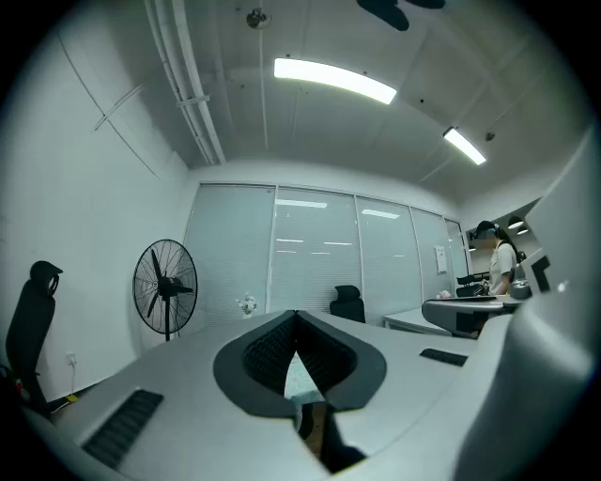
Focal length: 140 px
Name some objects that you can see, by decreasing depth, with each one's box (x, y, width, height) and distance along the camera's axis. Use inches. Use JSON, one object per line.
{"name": "black office chair", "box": [330, 286, 35, 37], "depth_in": 55.2}
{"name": "white flower bouquet", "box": [236, 292, 22, 24], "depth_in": 33.0}

